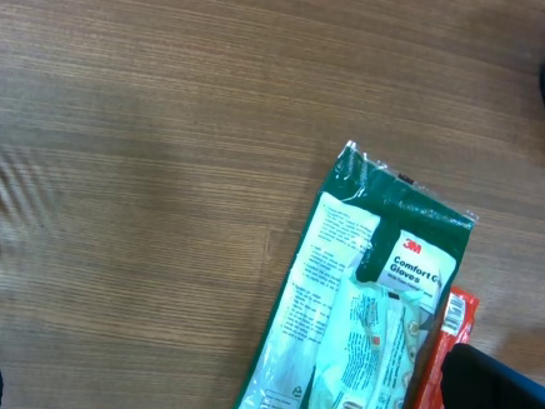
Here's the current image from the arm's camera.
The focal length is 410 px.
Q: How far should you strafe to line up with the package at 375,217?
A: 11.7 centimeters right.
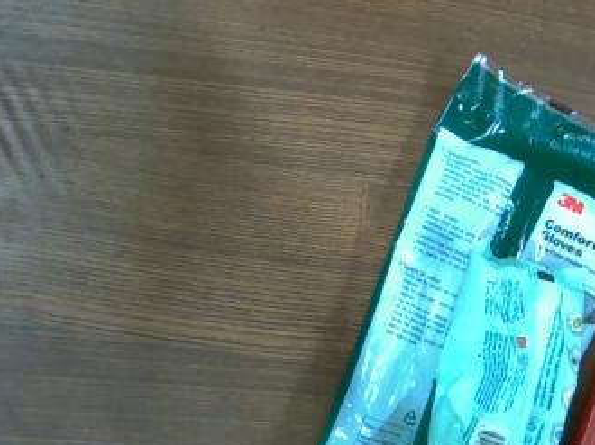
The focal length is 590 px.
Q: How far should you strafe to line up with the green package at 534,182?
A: 12.3 centimeters right.
